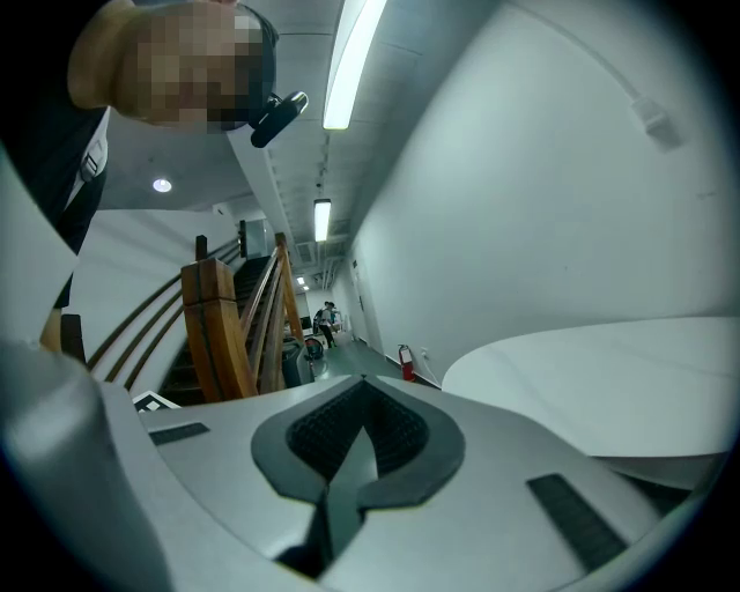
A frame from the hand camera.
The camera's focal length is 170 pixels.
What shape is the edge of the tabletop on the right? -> The tabletop has a rounded, curved edge.
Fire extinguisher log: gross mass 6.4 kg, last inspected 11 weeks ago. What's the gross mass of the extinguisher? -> The extinguisher's gross mass is 6.4 kg.
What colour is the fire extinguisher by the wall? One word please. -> Red
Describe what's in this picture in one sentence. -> A wide-angle gripper view of an indoor hallway with a staircase on the left, a white table on the right, a person leaning in close at the upper left and someone else further down the corridor.
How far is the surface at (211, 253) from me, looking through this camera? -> ~8.5 ft
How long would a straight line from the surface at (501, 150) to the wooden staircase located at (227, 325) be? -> ~4.2 ft
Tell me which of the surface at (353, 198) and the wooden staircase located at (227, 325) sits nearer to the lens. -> the wooden staircase located at (227, 325)
